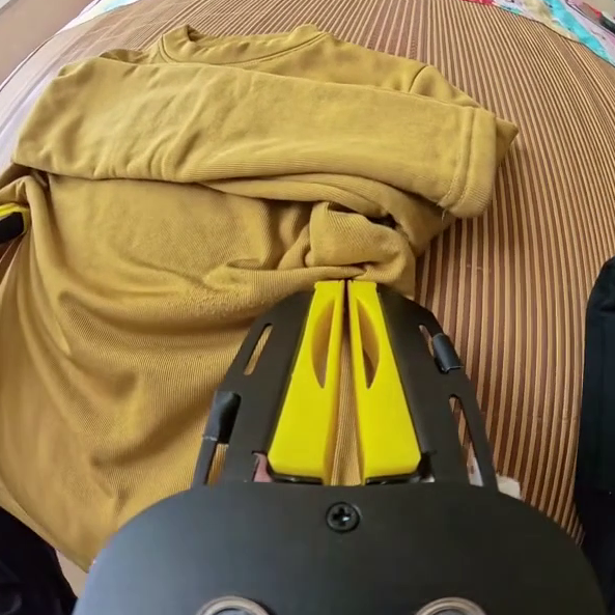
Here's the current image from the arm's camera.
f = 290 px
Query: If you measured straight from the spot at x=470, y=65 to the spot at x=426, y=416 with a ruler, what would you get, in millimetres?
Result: ~380 mm
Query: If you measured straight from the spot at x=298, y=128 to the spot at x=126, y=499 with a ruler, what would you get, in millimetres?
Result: ~266 mm
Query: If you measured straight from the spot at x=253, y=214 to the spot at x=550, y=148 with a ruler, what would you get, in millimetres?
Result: ~278 mm
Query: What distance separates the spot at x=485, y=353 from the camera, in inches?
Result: ~6.1 in
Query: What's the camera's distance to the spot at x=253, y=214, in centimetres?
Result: ~18.2 cm
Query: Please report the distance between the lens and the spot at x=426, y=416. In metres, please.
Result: ~0.067 m
